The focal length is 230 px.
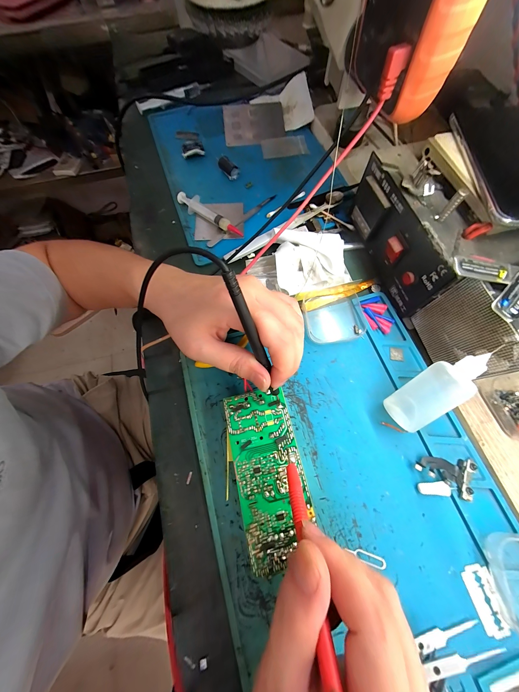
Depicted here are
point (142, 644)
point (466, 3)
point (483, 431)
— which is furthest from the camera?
point (142, 644)

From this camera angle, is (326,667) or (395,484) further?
(395,484)

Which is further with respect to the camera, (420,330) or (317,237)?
(317,237)

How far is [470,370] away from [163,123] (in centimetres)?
58.5

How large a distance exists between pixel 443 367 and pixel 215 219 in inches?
11.94

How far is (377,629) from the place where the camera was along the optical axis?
9.1cm

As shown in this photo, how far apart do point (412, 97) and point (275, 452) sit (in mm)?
283

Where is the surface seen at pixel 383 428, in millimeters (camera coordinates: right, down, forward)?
(121, 80, 222)

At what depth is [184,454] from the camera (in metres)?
0.219

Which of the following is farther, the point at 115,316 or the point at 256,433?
the point at 115,316

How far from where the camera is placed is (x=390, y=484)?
0.676ft

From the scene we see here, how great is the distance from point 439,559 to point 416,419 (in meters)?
0.113

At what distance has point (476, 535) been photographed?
18.9cm

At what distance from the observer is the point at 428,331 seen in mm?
236

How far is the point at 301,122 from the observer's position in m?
0.376

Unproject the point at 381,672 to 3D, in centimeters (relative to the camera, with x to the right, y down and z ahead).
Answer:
(4.5, 12.2, 8.4)

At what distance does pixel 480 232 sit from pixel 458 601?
0.968ft

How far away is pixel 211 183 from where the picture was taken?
349 mm

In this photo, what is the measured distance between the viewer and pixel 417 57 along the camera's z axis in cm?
14.2

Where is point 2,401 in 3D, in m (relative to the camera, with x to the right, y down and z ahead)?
(-0.220, 0.048, 0.194)

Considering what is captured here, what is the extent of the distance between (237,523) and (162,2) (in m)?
0.969

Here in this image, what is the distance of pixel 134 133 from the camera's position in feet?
1.300

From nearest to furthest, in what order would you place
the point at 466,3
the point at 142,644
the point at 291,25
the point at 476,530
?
the point at 466,3, the point at 476,530, the point at 291,25, the point at 142,644
